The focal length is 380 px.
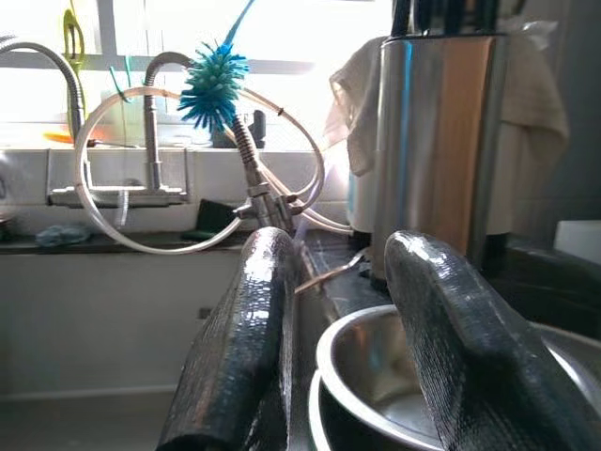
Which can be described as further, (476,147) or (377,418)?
(476,147)

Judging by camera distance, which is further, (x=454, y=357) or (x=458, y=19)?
(x=458, y=19)

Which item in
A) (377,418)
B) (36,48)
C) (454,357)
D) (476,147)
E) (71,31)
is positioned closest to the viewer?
(454,357)

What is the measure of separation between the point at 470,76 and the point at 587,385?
0.840 feet

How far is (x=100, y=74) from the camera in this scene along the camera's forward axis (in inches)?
21.18

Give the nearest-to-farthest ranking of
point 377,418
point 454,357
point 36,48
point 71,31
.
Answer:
1. point 454,357
2. point 377,418
3. point 36,48
4. point 71,31

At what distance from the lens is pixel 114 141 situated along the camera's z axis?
57.0 cm

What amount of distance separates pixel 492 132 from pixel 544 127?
0.161 metres

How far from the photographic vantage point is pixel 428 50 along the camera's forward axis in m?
0.334

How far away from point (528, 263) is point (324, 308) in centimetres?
28.1

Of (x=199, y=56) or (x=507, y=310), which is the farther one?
(x=199, y=56)

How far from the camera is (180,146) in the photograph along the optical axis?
1.809 feet

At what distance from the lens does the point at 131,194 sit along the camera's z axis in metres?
0.515

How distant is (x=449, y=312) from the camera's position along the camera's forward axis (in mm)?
64

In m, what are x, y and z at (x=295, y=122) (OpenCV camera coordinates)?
(-0.007, -0.117, 0.451)

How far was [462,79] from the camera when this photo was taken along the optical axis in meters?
0.332

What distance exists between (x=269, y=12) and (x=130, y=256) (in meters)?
0.424

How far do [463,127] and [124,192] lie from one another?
1.355ft

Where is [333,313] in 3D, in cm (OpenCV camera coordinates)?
(2.9, 8.3, 33.2)

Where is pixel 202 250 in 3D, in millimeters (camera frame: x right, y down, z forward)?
(-140, 43, 531)

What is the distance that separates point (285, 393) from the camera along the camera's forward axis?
0.066m

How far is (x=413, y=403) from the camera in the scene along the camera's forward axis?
0.213 meters

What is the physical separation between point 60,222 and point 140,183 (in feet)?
0.416
